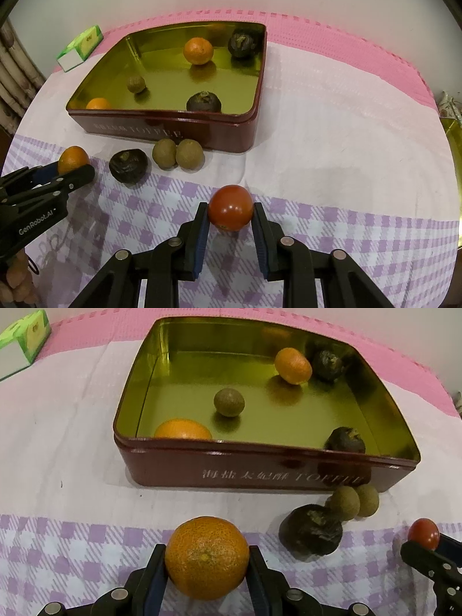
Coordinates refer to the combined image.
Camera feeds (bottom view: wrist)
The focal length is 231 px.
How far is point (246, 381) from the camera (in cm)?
21.3
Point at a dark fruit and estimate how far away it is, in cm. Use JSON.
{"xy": [310, 529], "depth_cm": 12.3}
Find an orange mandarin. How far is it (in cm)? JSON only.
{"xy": [206, 558], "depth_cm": 9.6}
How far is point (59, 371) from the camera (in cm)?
22.3
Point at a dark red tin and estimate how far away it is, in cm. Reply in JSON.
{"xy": [167, 465], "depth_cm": 13.5}
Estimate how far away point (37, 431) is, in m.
0.18
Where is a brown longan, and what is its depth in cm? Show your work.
Pixel: (228, 401)
Edge pixels: (214, 395), (242, 410)
Size in pixels = √((242 − 214)² + (410 − 395)²) = 32 px
Actual size ≈ 2.6 cm
Distance from the camera = focal length × actual size / size in pixels = 231 × 2.6 / 32 = 18.8 cm
